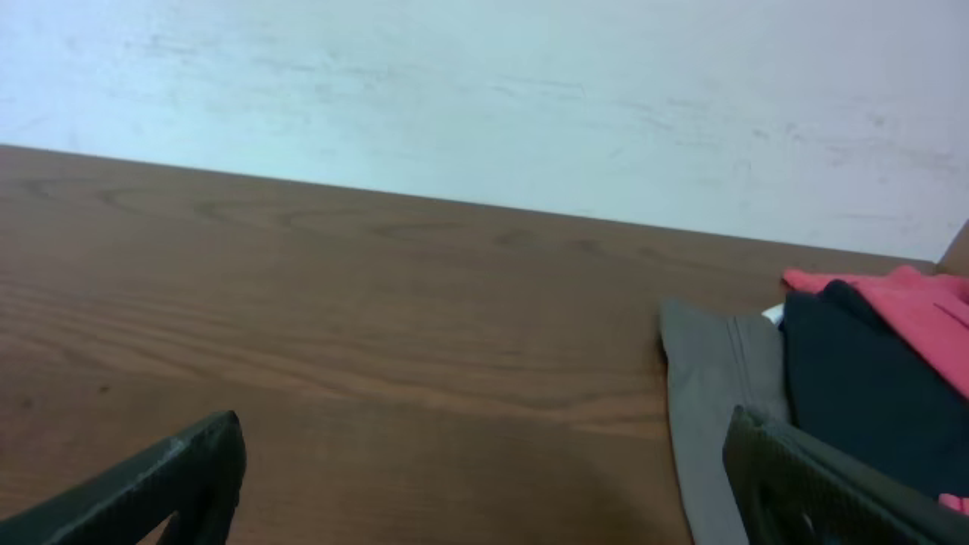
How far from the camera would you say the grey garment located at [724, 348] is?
about 371 mm
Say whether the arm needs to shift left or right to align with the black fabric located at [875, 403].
right
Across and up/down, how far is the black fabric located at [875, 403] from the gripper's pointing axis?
259 mm to the right, then 141 mm down
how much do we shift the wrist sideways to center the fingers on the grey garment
184 mm to the right
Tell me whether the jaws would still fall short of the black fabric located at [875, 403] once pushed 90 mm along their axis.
yes
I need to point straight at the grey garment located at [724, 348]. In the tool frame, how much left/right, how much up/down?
184 mm to the right, then 137 mm down
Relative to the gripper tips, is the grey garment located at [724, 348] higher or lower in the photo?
higher
